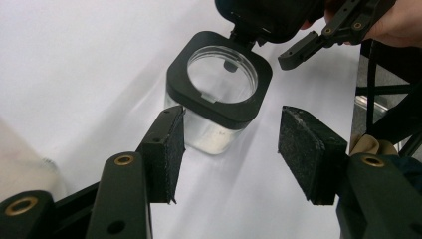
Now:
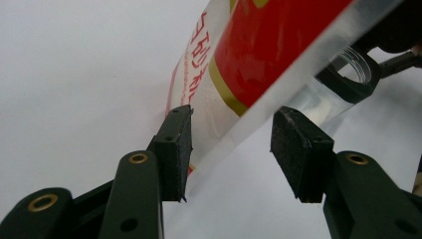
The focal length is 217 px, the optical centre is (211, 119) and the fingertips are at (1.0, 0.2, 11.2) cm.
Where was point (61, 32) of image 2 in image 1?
out of view
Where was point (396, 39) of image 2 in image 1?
[279, 25]
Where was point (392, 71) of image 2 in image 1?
[300, 58]
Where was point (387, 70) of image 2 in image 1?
[292, 59]
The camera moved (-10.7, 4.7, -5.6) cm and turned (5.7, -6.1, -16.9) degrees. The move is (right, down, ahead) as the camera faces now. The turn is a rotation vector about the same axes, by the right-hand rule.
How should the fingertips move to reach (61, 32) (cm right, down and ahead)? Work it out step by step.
Same point in image 1: out of view, so can't triangulate
Depth by eye ≈ 24.0 cm
Right of the camera ≈ -16.8 cm
Down from the camera ≈ -9.8 cm
Offset = (right, down, depth) - fingertips = (-16.8, -9.8, 24.0) - (1.0, 0.2, 11.2) = (-17.8, -10.0, 12.8) cm
Is that point where the fingertips would close? no
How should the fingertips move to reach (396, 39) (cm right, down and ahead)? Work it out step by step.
Same point in image 1: (279, 25)
Lens distortion: small
Corrected for the turn = (279, 25) rotated by (-5.7, 6.1, 16.9) degrees = (324, 73)
Parallax in x = 324 - 396 = -72 px
Pixels from centre = 324 - 211 = 113 px
Depth = (focal length * move right - pixels from centre * move ahead) / parallax = (217 * (-10.7) - 113 * (-5.6)) / (-72) = (-2321.9 - (-632.8)) / (-72) = -1689.1 / (-72) = 23.5 cm
Right of the camera ≈ 20.3 cm
Down from the camera ≈ -8.8 cm
Offset = (right, down, depth) - fingertips = (20.3, -8.8, 23.5) - (1.0, 0.2, 11.2) = (19.3, -9.0, 12.3) cm
Is that point where the fingertips would close? no
